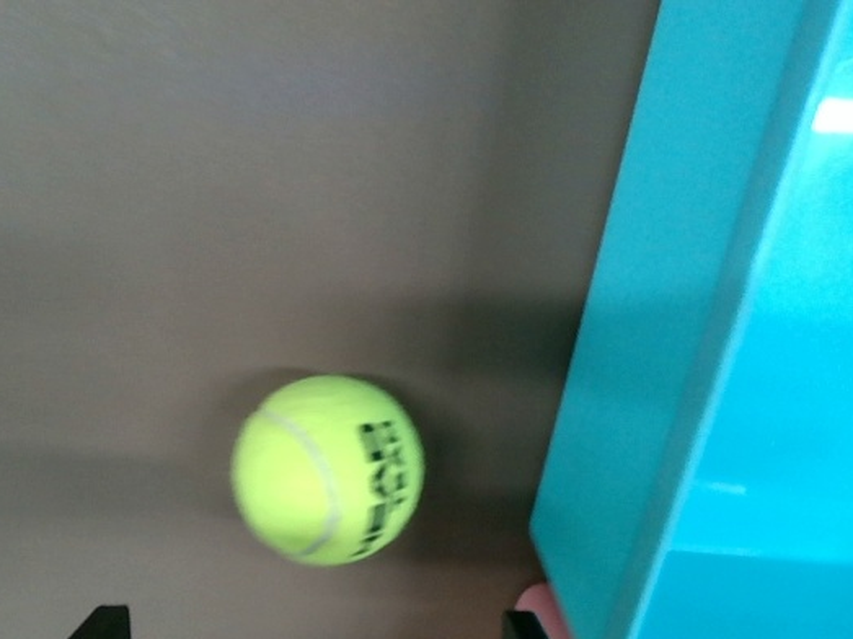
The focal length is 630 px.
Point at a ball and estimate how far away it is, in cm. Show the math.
Location: (328, 470)
Edges: (230, 471), (423, 471)
Size in the image = 423 - 230 = 193 px
Physical size ~ 6.7 cm
Depth = focal length * physical size / size in the image = 630 * 6.7 / 193 = 21.9 cm
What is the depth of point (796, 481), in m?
0.280
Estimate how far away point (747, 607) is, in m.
0.259
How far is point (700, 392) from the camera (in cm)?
15.4
